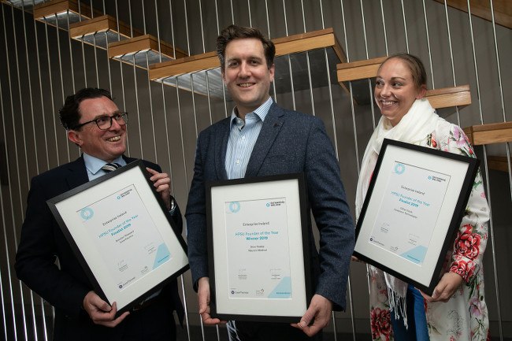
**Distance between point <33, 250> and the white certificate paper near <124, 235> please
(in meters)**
0.40 metres.

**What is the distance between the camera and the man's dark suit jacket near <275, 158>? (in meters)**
2.32 metres.

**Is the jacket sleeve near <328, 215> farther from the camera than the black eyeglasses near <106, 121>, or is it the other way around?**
The black eyeglasses.

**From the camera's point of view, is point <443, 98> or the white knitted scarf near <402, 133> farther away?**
Point <443, 98>.

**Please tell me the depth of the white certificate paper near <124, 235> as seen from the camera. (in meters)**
2.48 metres.

